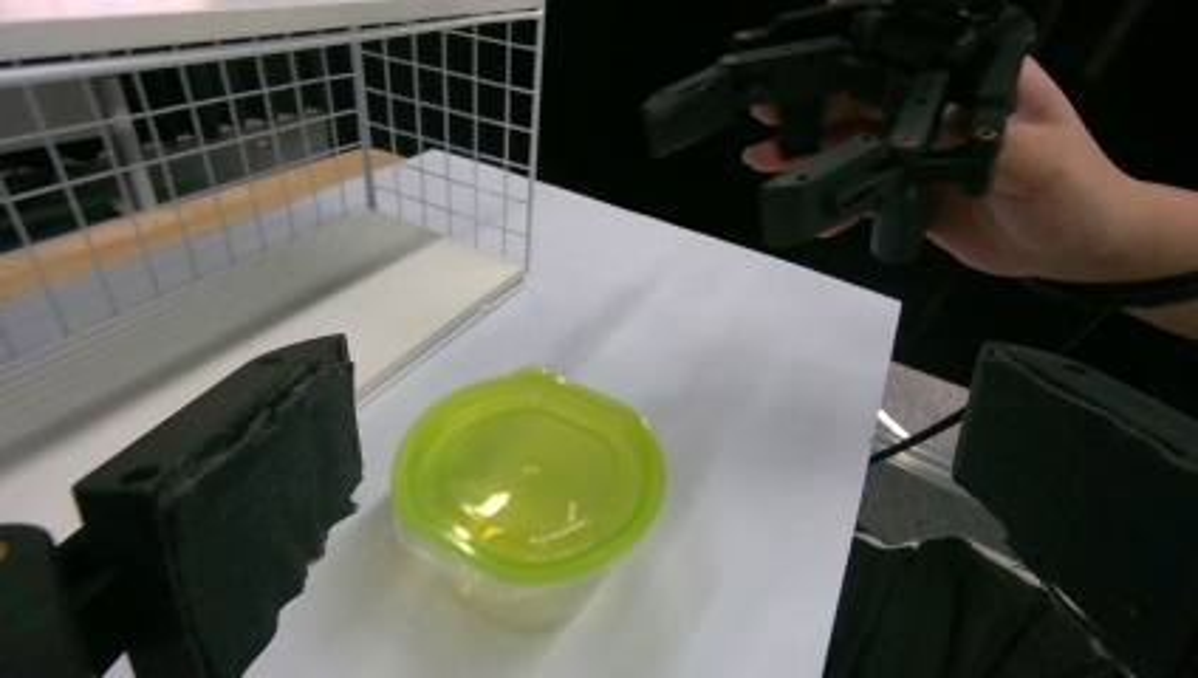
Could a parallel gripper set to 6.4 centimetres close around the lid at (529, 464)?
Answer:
No
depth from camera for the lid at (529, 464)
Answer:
250 millimetres
